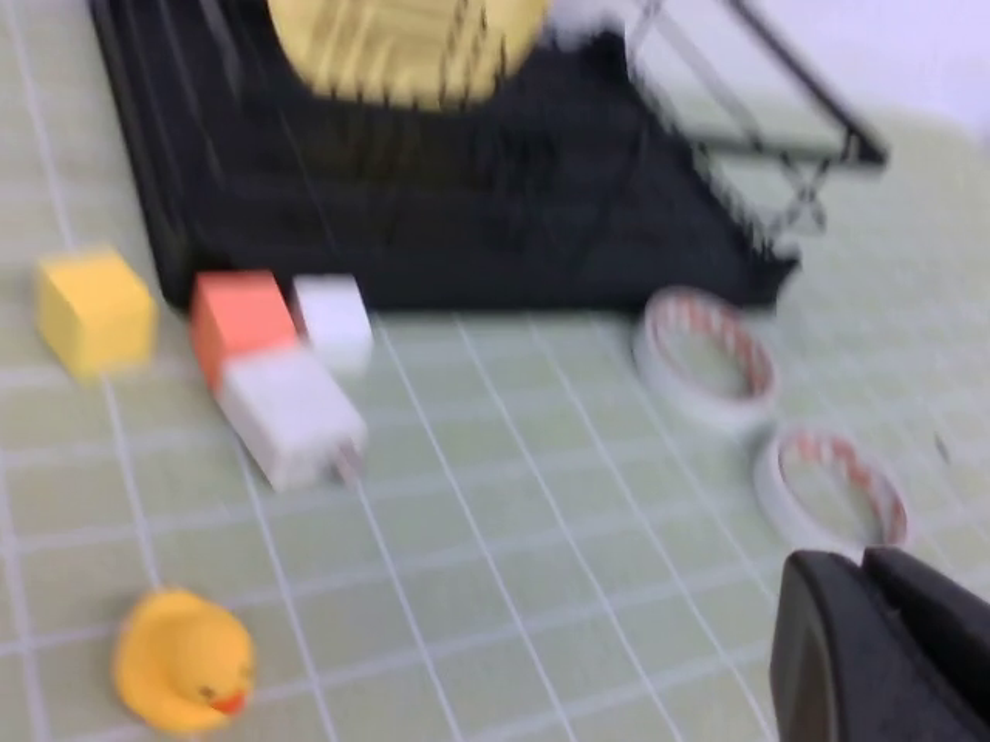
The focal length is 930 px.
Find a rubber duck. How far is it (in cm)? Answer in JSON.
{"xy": [183, 660], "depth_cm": 33.0}
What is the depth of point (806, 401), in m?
0.621
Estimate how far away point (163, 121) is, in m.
0.533
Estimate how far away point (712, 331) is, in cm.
62.4
